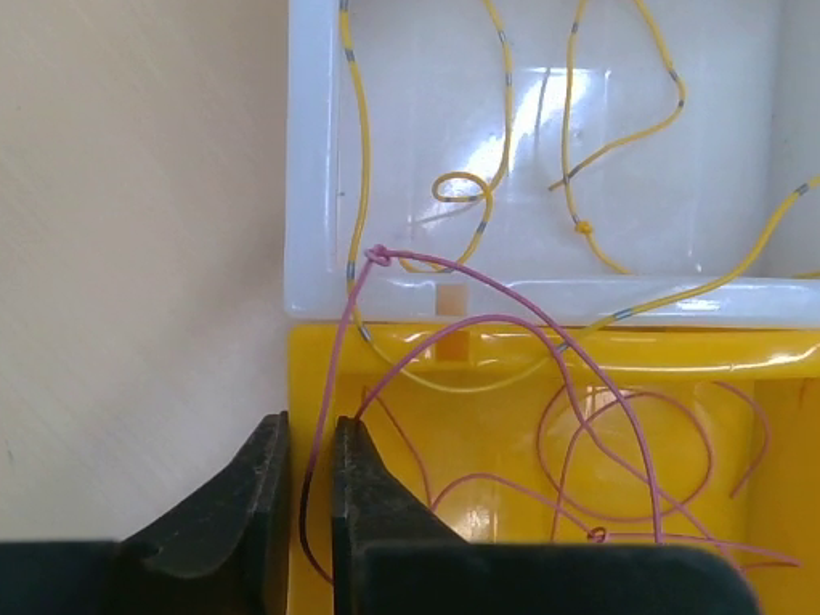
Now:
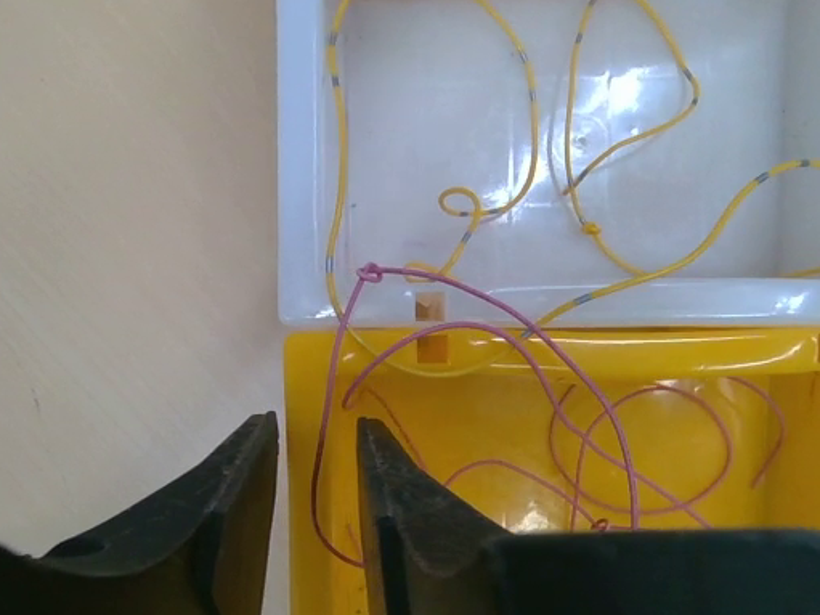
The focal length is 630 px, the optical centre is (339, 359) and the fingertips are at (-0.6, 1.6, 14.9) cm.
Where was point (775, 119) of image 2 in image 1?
[766, 126]
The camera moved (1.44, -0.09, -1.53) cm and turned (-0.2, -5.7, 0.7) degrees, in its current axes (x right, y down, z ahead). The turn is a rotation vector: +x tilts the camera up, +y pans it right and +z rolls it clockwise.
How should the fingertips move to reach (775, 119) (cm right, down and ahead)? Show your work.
In image 1: (766, 126)
Lens distortion: small
Without the rotation = (766, 126) rotated by (0.2, 5.7, -0.7) degrees = (862, 99)
Disparity in x = 862 − 775 = 87 px
Pixels from centre = 862 − 339 = 523 px
Depth = (focal length × move right − pixels from centre × move ahead) ÷ disparity = (630 × 1.44 − 523 × (-1.53)) ÷ 87 = (907.2 − (-800.19)) ÷ 87 = 1707.39 ÷ 87 = 19.6 cm
Right of the camera ≈ 13.7 cm
Down from the camera ≈ -7.6 cm
Offset = (right, down, depth) − fingertips = (13.7, -7.6, 19.6) − (-0.6, 1.6, 14.9) = (14.3, -9.2, 4.7) cm
If I closed now, would that point be between the fingertips? no
